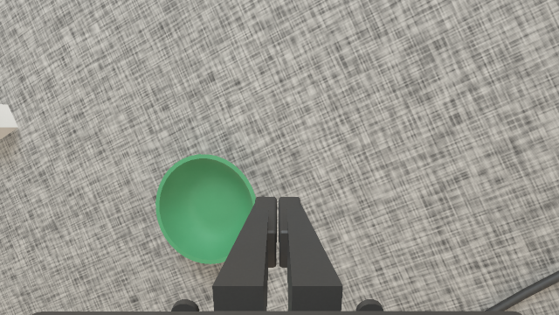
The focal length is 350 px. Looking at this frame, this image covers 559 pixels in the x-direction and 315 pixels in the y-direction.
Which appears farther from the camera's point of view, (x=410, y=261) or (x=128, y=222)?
(x=128, y=222)

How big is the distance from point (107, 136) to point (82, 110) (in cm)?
3.2

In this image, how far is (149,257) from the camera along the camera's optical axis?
287 mm

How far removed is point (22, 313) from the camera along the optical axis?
1.065ft

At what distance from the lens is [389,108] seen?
0.234m

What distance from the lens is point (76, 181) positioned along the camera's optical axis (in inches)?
11.79

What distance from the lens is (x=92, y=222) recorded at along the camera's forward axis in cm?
29.9

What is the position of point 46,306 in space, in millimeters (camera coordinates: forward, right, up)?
(317, -209, -134)

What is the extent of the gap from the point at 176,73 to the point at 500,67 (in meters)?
0.220

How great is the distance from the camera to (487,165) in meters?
0.223

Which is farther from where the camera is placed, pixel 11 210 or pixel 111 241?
pixel 11 210

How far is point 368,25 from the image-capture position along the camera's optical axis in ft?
0.767

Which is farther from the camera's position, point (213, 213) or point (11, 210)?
point (11, 210)

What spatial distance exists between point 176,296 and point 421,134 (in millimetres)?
222

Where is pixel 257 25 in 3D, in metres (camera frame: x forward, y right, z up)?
(0.252, -0.016, 0.094)

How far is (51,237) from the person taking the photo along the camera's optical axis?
0.310 meters

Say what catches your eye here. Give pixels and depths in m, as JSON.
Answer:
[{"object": "bowl", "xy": [203, 206], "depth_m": 0.268}]

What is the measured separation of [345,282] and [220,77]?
173 millimetres
